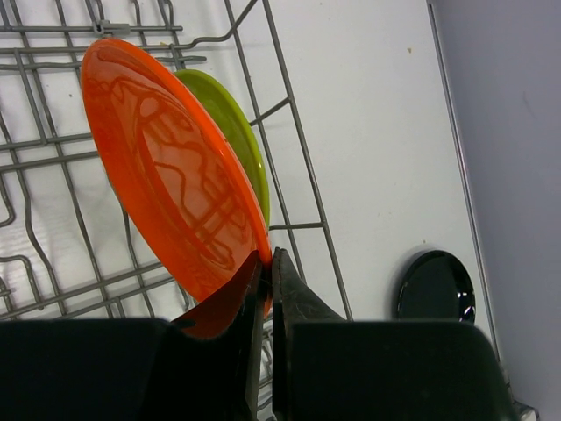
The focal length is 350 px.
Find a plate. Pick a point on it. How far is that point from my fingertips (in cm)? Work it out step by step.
Where the fingertips would meet: pixel (270, 257), depth ≈ 14.9 cm
Plate: pixel (207, 89), depth ≈ 20.2 cm
Forward = object depth - fingertip depth = 20.2 - 14.9 = 5.3 cm
Right of the fingertips ≈ -3.9 cm
Down from the fingertips ≈ -9.1 cm
Total distance = √(forward² + right² + down²) = √(5.3² + (-3.9)² + (-9.1)²) = 11.2 cm
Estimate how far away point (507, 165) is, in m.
0.51
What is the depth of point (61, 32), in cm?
26.9
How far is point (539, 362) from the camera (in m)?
0.53
